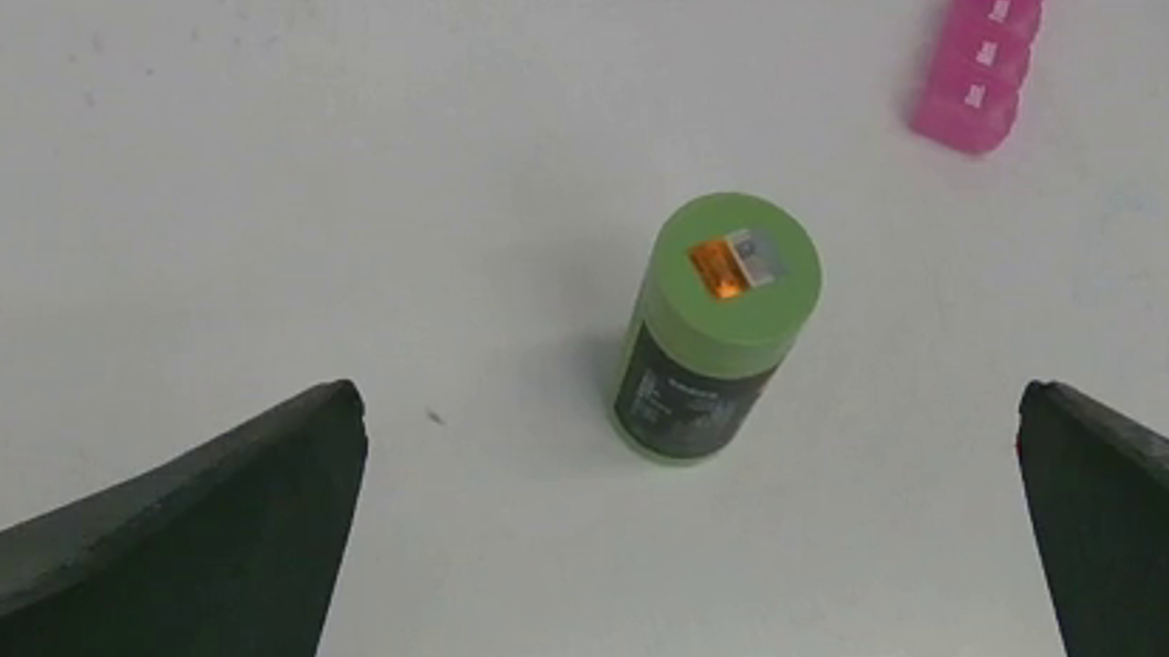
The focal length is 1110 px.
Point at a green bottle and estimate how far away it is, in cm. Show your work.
Position in the image: (728, 298)
Opposite edges: (639, 289), (774, 367)
Span in pixels = sqrt((774 - 639)**2 + (367 - 289)**2) = 156 px
Real span ~ 4.5 cm
Depth = focal length * real span / span in pixels = 1110 * 4.5 / 156 = 32.0 cm
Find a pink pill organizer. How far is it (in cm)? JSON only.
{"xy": [966, 106], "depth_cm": 46.8}
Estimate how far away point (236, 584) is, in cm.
11.1
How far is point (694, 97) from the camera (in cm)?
47.3
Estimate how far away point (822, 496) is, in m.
0.398
